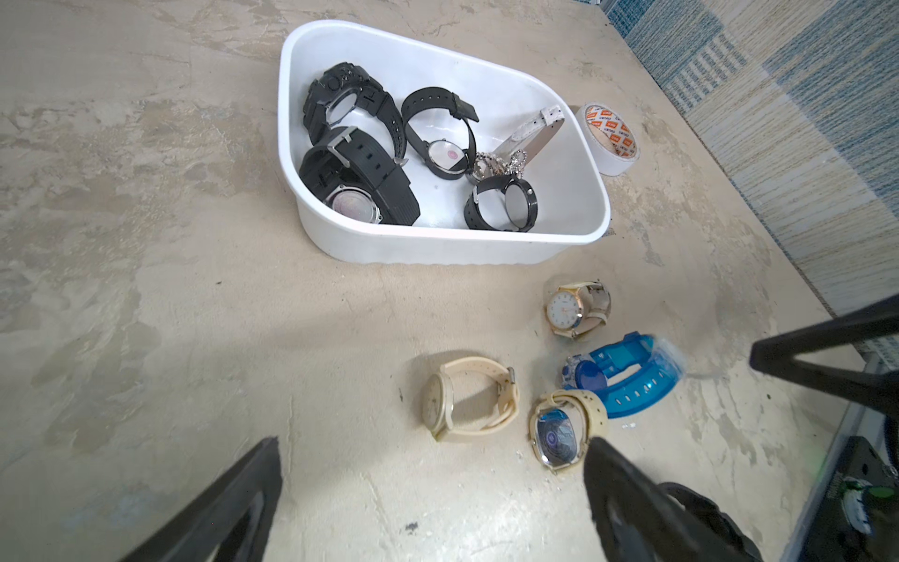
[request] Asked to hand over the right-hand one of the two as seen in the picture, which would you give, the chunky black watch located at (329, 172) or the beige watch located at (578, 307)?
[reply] the beige watch
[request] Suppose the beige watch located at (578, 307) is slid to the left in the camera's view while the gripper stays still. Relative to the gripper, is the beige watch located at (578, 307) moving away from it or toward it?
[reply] toward it
